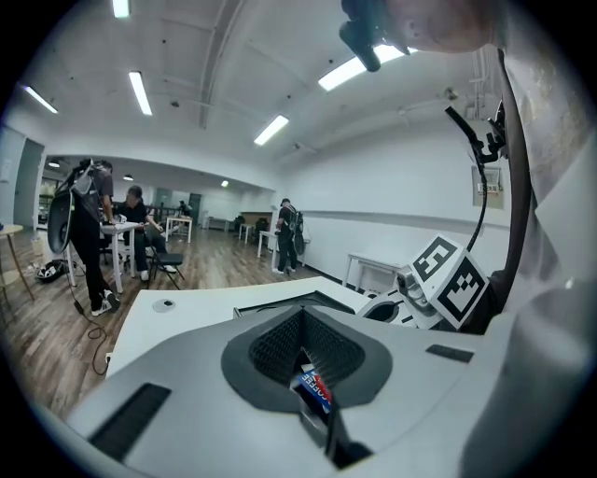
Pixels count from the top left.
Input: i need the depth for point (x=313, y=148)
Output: 3327 millimetres
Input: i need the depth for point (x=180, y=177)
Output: 4143 millimetres
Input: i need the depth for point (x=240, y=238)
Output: 5778 millimetres
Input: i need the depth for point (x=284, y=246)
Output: 2902 millimetres
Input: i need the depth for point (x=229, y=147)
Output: 3416 millimetres
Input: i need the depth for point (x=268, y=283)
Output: 2274 millimetres
